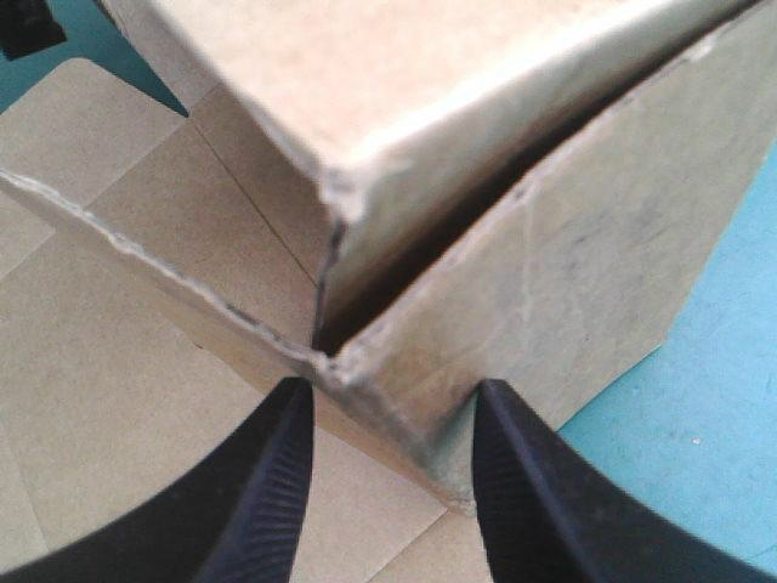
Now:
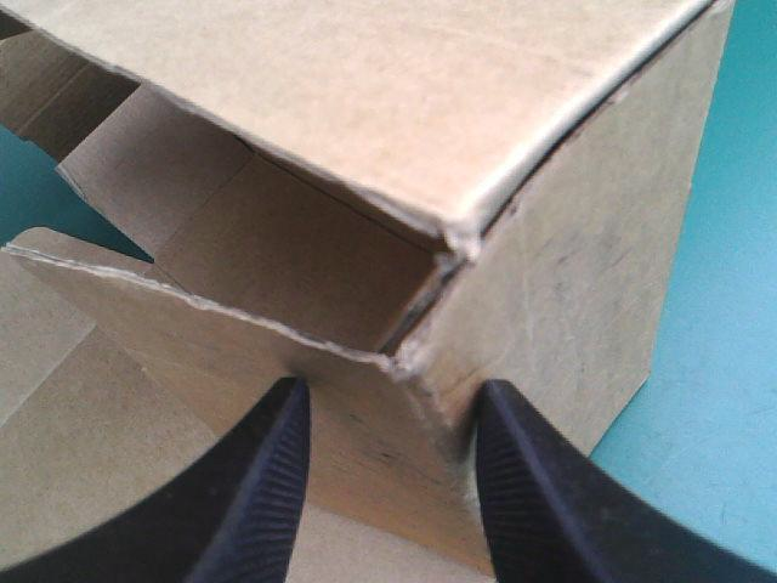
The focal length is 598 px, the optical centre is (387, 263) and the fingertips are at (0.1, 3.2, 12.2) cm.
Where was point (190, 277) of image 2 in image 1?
[222, 139]
